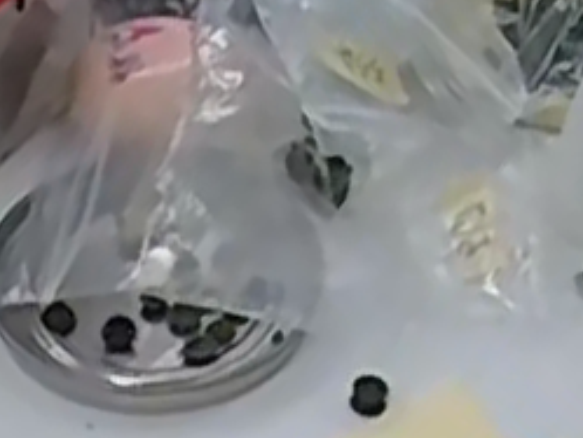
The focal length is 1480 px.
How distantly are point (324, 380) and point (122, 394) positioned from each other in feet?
0.152

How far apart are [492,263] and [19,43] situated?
5.29 inches

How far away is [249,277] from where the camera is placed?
1.191 feet

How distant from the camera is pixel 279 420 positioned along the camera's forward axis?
0.340 metres

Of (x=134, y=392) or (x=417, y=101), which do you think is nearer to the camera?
(x=134, y=392)

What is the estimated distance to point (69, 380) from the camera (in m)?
0.344

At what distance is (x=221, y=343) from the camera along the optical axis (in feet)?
1.161

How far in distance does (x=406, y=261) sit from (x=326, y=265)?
0.021m

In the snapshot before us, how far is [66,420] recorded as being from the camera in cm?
33.7

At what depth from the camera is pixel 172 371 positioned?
348mm

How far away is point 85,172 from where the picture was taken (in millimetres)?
368

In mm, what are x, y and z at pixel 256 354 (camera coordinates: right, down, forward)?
(-8, 32, 351)

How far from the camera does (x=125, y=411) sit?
33.9 centimetres

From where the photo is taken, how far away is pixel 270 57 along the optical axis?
363 mm

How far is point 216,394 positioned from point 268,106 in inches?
2.84

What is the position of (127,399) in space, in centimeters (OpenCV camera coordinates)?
(-3.7, 4.1, 34.2)

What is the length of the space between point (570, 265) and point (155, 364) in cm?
10.8

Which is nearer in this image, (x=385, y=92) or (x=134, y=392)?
(x=134, y=392)

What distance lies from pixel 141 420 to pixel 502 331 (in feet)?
0.290

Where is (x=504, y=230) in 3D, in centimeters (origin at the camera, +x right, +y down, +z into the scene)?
(5.5, 0.3, 38.0)

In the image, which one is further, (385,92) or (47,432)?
(385,92)
